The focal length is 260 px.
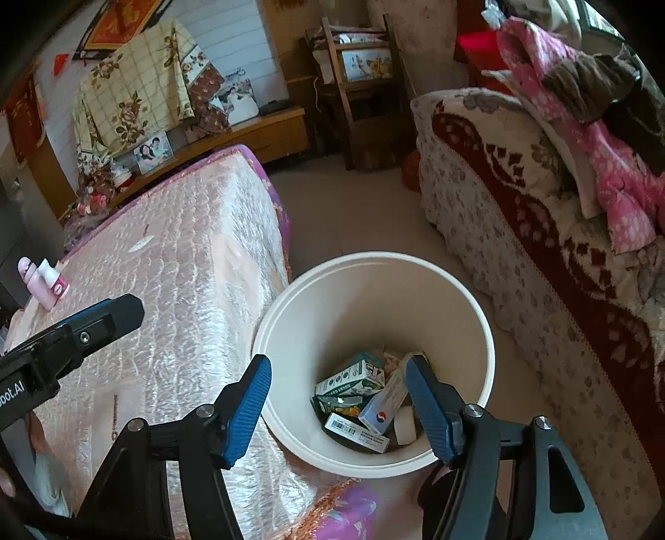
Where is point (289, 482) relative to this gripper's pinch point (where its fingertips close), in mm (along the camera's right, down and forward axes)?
(-43, 138, 60)

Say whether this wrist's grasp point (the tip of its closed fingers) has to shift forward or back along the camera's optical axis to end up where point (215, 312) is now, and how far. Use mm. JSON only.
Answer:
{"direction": "forward", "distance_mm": 85}

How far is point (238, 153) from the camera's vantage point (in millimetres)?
563

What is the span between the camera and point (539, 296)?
0.367 m

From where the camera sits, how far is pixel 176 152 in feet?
3.940

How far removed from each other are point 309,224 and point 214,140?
31.00 inches

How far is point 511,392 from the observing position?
1.575ft

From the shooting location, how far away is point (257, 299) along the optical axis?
320 mm

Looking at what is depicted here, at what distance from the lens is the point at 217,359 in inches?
7.30

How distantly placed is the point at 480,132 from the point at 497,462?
56.4 cm

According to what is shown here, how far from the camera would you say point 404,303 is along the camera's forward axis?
1.178 feet

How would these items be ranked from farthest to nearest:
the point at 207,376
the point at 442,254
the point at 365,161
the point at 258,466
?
the point at 365,161, the point at 442,254, the point at 207,376, the point at 258,466

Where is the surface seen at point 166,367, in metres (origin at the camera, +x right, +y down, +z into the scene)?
(-0.144, 0.062, 0.179)

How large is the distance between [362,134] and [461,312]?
1150mm

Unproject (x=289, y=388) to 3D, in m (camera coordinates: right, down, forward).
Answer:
(-0.063, 0.129, 0.336)

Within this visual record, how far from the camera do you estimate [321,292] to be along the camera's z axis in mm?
346

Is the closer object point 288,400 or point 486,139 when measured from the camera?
point 288,400

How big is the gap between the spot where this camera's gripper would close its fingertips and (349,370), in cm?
27.0

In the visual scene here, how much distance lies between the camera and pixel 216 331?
0.203 meters

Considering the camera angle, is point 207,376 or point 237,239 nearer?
point 207,376

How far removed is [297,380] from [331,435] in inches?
4.26

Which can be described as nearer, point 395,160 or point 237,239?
point 237,239

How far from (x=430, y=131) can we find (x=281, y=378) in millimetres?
688

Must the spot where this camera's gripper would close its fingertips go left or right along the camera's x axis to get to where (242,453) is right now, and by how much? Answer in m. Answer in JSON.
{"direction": "left", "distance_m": 0.032}

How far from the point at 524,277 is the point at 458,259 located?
37.1 centimetres

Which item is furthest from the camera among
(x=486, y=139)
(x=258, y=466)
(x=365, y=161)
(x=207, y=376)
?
(x=365, y=161)

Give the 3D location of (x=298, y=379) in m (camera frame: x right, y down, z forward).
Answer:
(-0.055, 0.127, 0.373)
